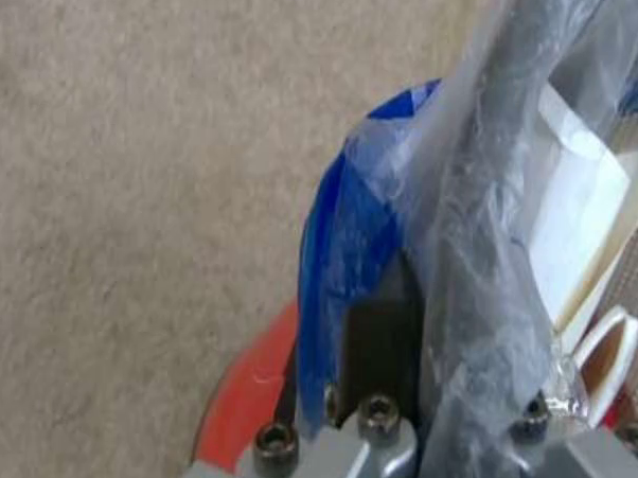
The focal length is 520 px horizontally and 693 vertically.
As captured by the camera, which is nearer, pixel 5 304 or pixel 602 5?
pixel 602 5

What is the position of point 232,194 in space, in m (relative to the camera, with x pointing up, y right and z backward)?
(0.026, -0.067, -0.421)

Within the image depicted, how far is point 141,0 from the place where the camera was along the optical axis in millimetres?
443

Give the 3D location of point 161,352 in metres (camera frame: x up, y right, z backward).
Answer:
(-0.059, -0.107, -0.367)

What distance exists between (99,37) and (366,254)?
0.349 m

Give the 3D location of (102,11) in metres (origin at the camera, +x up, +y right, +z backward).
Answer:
(0.131, -0.166, -0.428)

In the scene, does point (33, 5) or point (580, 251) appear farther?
point (33, 5)

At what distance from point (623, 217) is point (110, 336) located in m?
0.312

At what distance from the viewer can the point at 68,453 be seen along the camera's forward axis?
1.085 feet

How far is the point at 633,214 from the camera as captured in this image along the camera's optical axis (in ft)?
0.574

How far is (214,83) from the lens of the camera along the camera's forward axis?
444 millimetres

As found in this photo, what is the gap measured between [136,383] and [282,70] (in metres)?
0.236

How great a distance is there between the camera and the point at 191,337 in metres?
0.377

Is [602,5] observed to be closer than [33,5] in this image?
Yes

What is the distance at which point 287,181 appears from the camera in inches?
17.43

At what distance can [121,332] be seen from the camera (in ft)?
1.188

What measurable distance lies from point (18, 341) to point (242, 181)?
0.573 ft

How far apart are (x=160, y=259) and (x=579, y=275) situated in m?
0.296

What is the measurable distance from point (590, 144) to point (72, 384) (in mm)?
318

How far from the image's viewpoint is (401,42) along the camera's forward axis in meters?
0.535

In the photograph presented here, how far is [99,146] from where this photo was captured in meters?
0.394

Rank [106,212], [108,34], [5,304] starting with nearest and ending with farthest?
[5,304], [106,212], [108,34]

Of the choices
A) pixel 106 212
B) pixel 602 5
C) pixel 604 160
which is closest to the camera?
pixel 602 5
